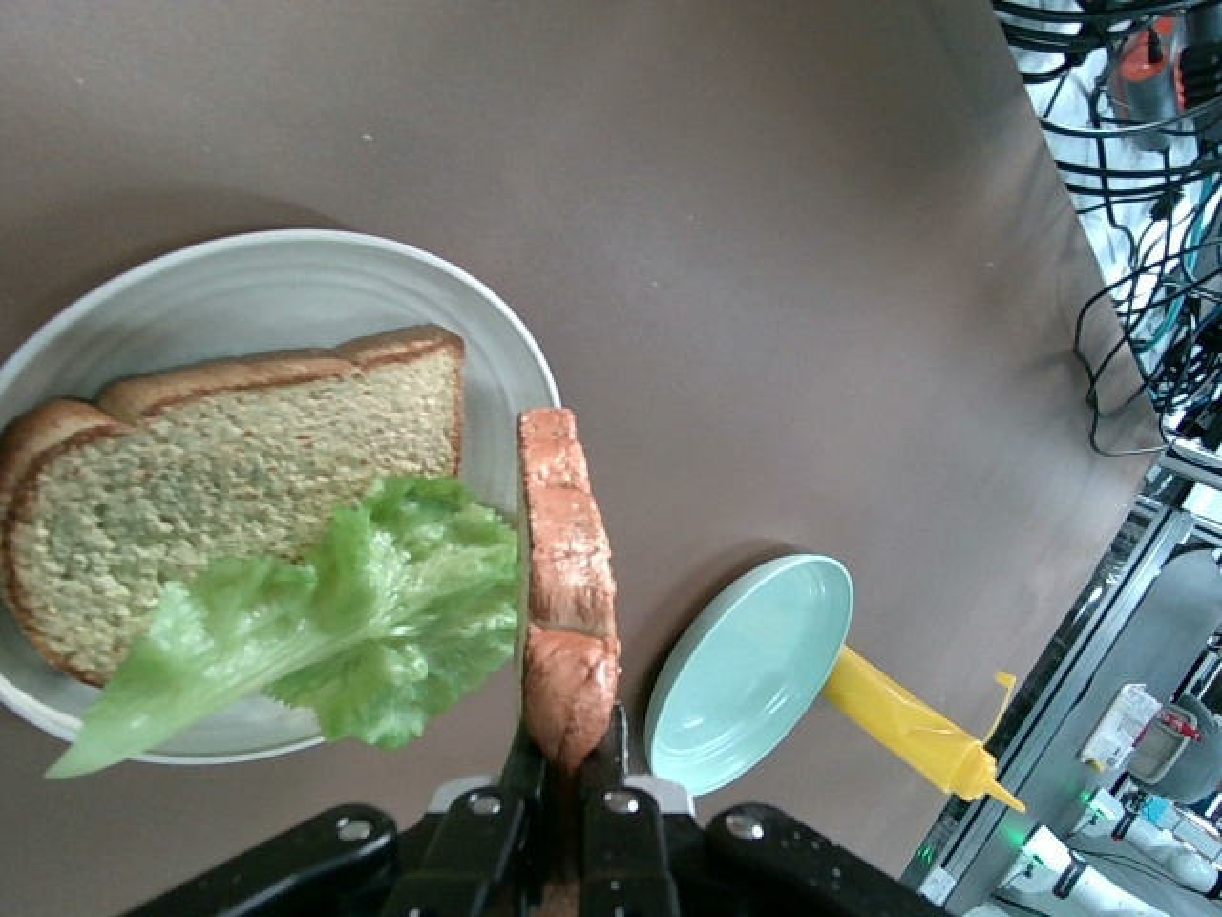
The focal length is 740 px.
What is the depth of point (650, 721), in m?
0.469
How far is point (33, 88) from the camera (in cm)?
18.1
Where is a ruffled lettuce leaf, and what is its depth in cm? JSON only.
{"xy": [375, 631], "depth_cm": 26.6}
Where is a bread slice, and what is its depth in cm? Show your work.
Location: (201, 463)
Edge pixels: (173, 370), (284, 556)
Size in the image = sqrt((284 - 173)**2 + (556 - 370)**2) = 217 px
Real size ~ 7.1 cm
Depth = focal length * real size / size in the image = 740 * 7.1 / 217 = 24.2 cm
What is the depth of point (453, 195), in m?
0.259
